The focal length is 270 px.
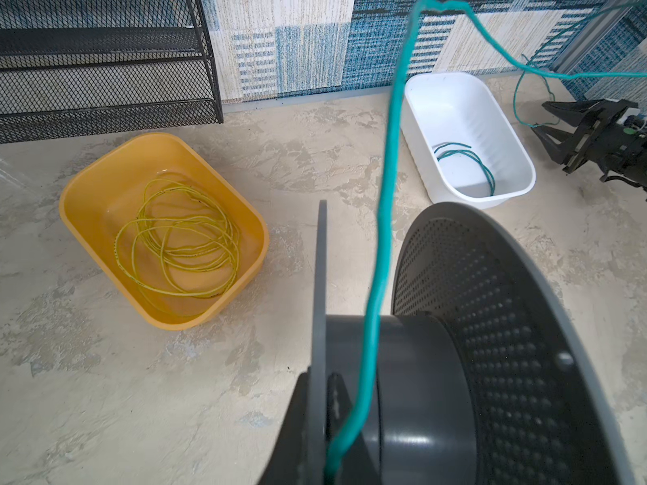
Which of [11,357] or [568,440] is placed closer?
[568,440]

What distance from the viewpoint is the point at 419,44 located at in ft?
1.708

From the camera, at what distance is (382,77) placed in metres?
0.563

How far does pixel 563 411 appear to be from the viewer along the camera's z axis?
67 mm

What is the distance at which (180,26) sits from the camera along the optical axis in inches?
14.25

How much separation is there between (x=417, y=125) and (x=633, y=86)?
525 mm

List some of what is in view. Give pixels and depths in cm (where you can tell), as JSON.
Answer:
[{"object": "yellow bin", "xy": [89, 197], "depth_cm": 35.3}, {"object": "cable", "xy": [387, 189]}]

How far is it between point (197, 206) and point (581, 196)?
67.6 cm

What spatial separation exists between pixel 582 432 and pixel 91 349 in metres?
0.440

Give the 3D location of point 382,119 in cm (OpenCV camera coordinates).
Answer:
(11.3, -22.3, 51.5)

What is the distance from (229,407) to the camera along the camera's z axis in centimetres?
32.6

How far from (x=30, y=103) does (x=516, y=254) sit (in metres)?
0.617

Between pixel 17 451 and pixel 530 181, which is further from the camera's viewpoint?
pixel 530 181

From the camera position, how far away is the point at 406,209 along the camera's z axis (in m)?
0.450

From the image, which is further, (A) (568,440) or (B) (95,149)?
(B) (95,149)

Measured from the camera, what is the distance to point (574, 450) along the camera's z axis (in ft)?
0.210

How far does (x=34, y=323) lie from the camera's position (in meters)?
0.333

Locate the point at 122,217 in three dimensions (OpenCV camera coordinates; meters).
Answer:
(-0.287, -0.034, 0.386)
